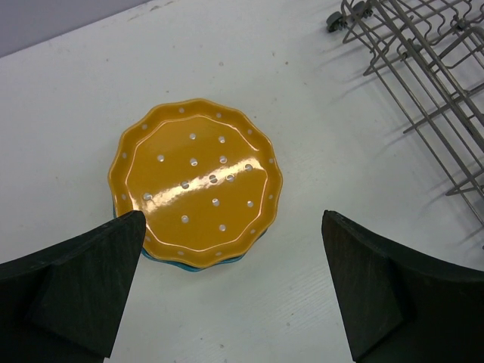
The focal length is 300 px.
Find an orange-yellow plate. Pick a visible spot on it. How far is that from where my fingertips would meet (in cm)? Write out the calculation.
Where the fingertips would meet: pixel (232, 218), depth ≈ 14.9 cm
Orange-yellow plate: pixel (193, 165), depth ≈ 34.9 cm
Forward = object depth - fingertip depth = 34.9 - 14.9 = 20.0 cm
Right of the fingertips ≈ -5.3 cm
Down from the fingertips ≈ -3.9 cm
Straight-line distance = sqrt(forward^2 + right^2 + down^2) = sqrt(20.0^2 + (-5.3)^2 + (-3.9)^2) = 21.1 cm
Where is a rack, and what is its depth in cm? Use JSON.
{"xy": [416, 53], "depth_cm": 47.5}
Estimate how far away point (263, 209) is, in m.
0.356
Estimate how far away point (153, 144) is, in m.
0.343
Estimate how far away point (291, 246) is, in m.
0.419
